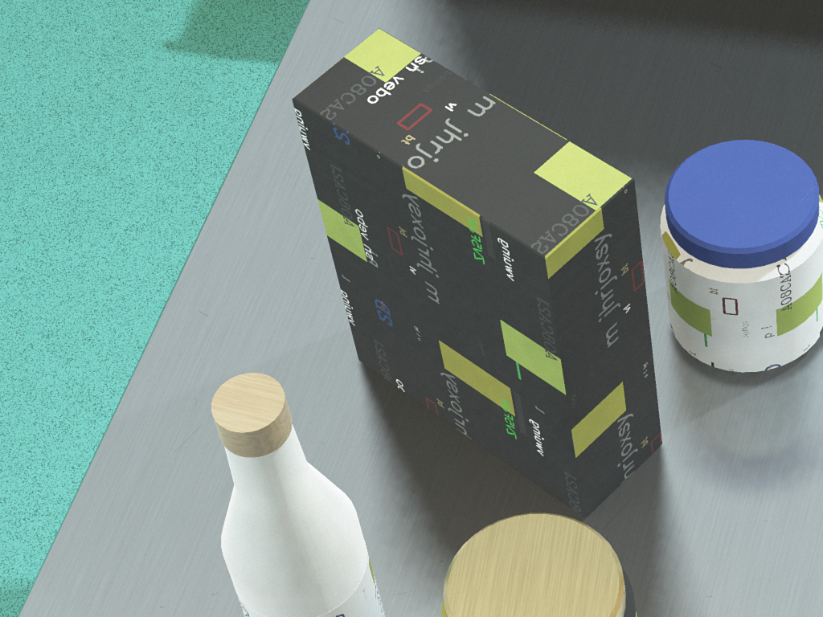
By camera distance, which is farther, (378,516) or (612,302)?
(378,516)

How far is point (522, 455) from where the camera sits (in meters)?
1.193

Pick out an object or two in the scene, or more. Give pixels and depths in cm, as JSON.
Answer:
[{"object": "jar", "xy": [743, 255], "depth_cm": 115.9}]

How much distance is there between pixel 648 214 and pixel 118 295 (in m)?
1.218

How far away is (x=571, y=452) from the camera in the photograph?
1147mm

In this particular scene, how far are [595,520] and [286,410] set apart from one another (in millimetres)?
267

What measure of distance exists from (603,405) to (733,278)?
9.3cm

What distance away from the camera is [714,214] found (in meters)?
1.173

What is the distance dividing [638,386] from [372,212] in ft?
0.503

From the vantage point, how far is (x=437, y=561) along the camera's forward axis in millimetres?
1184

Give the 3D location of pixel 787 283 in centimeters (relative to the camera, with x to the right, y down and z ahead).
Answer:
(18.3, -1.2, 117.6)

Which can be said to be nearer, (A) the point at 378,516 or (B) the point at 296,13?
(A) the point at 378,516

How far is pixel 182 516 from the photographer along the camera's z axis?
1.223 metres

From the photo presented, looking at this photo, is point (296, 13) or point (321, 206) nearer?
point (321, 206)

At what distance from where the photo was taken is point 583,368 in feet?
3.641

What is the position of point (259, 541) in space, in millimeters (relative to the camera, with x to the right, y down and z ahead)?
(-64, 97, 1007)

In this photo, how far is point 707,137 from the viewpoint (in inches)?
52.66

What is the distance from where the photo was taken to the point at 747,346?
1207 millimetres
